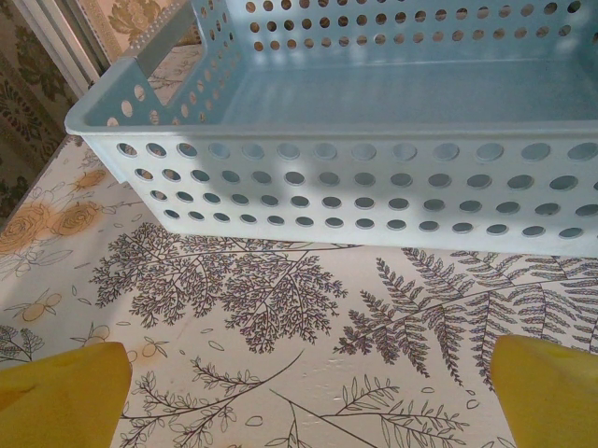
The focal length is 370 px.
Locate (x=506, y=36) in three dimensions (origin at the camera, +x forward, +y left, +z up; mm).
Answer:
(275, -157, 144)

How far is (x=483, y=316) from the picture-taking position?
162 mm

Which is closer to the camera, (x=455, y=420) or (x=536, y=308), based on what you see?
(x=455, y=420)

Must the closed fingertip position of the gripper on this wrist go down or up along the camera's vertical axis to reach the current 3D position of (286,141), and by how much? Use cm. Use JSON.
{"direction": "up", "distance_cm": 6.6}

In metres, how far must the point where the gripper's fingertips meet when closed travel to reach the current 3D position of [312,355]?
0.072

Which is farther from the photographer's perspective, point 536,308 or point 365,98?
point 365,98

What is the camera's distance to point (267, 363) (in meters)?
0.162

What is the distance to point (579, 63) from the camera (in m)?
0.267

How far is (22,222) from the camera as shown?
0.244 metres

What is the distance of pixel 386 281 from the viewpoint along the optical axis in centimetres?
18.0

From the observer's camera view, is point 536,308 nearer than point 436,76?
Yes

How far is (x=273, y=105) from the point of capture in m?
0.289

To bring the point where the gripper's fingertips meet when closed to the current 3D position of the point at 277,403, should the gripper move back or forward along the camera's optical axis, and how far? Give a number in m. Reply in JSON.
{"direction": "forward", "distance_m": 0.057}

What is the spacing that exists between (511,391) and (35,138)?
1.447 feet

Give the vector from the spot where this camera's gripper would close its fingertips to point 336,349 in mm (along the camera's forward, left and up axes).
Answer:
(68, -14, -21)

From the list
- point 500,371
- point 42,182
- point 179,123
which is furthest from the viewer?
point 42,182

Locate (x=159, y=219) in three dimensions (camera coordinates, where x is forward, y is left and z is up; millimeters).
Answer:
(206, 81, 3)

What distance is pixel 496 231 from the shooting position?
164 mm

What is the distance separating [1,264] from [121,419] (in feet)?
0.460

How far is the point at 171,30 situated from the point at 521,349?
241 mm

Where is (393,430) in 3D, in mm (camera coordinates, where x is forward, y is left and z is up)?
(139, -35, -79)

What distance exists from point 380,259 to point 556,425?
120 mm

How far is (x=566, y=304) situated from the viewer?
0.528 feet

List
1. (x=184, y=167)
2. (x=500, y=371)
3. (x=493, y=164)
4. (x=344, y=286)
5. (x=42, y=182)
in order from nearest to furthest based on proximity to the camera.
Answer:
(x=500, y=371)
(x=493, y=164)
(x=184, y=167)
(x=344, y=286)
(x=42, y=182)

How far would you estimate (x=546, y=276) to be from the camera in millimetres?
170

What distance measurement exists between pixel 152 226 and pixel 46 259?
6.7 centimetres

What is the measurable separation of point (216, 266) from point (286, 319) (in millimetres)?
52
